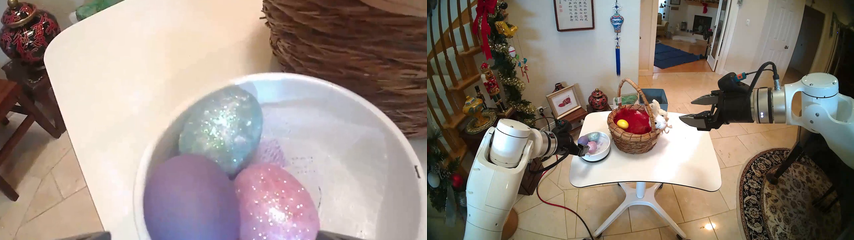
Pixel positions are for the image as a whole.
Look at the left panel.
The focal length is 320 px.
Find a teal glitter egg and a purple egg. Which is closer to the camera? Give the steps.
Teal glitter egg: pixel (221, 128), depth ≈ 15.9 cm
Purple egg: pixel (191, 218), depth ≈ 12.0 cm
Compare the depths: 12.0 < 15.9
Closer: purple egg
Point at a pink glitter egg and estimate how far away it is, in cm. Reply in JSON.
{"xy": [278, 216], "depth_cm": 13.7}
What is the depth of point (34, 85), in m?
1.089
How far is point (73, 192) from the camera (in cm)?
110.8
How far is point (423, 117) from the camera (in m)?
0.188
